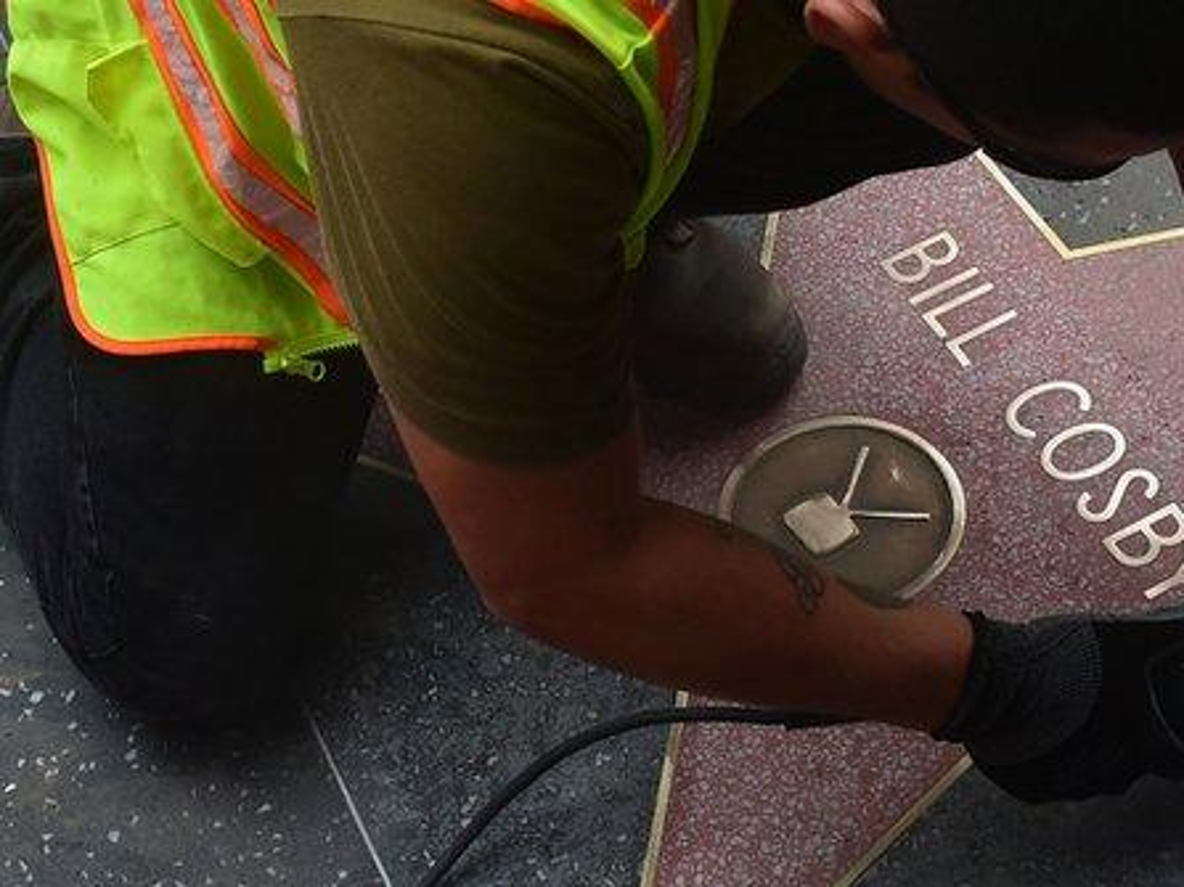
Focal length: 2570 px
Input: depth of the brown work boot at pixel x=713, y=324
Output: Roughly 1.94 m
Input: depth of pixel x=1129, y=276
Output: Roughly 2.07 m
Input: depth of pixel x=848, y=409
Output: Roughly 2.01 m
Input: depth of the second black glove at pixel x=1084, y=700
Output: Roughly 1.67 m
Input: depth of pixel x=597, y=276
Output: Roughly 1.41 m
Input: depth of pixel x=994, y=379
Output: Roughly 2.02 m
